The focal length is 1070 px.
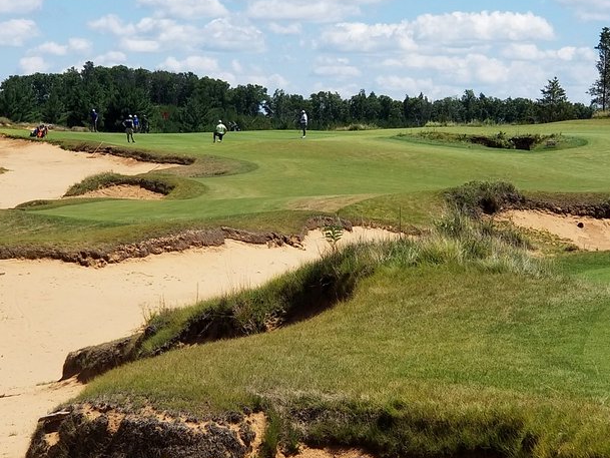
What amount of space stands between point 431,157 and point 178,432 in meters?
29.0

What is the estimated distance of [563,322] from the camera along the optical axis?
11.3 metres

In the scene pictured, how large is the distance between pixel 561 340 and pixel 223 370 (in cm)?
338

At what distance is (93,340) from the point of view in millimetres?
17958

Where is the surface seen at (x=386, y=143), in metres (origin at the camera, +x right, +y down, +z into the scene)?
(3.32, -3.48, 43.65)

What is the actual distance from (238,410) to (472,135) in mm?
40065

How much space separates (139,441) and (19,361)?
27.4 feet

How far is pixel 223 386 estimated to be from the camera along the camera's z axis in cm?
979

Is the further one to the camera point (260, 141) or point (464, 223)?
point (260, 141)

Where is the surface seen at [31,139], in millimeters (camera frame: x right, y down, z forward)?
(-12796, -4178, 50598)

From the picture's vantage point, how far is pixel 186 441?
9140 mm

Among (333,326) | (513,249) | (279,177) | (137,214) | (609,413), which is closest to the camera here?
(609,413)

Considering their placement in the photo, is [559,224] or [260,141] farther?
[260,141]

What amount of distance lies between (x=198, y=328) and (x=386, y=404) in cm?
514

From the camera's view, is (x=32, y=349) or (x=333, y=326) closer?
(x=333, y=326)

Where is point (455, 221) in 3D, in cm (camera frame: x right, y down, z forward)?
(243, -11, 1720)

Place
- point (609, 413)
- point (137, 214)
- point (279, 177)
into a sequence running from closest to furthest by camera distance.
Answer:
point (609, 413) < point (137, 214) < point (279, 177)

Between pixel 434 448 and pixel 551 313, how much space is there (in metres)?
3.39

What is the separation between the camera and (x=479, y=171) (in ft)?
110

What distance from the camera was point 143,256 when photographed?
70.2 feet

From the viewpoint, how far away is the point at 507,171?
3350 cm

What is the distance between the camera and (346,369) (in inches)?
403

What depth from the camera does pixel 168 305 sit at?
1818 centimetres
